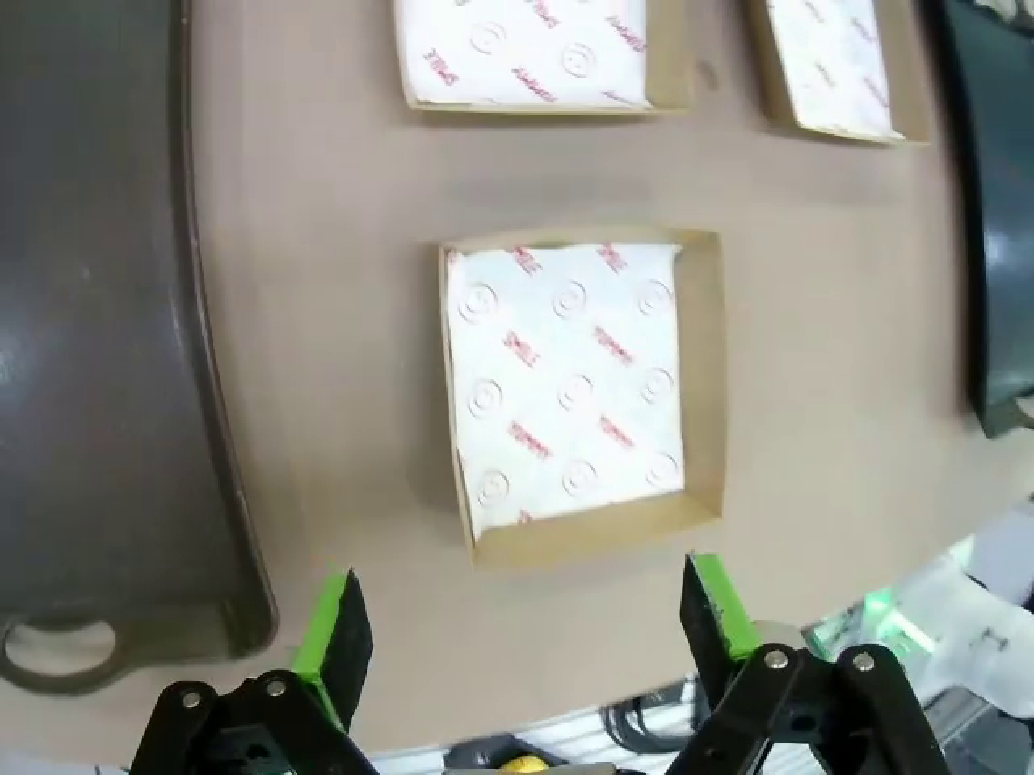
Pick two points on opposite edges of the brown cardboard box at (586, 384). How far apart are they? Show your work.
Actual size ≈ 15.5 cm
Edge pixels: (577, 228), (597, 553)
Size in pixels = sqrt((597 - 577)^2 + (553 - 228)^2) = 326 px
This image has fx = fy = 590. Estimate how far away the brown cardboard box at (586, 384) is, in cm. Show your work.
Distance = focal length * actual size / size in pixels = 590 * 15.5 / 326 = 28.1 cm
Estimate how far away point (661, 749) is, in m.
0.537
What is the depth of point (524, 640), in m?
0.302
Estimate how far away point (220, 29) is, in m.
0.206
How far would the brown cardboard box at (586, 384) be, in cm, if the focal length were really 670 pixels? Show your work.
Distance = focal length * actual size / size in pixels = 670 * 15.5 / 326 = 31.9 cm
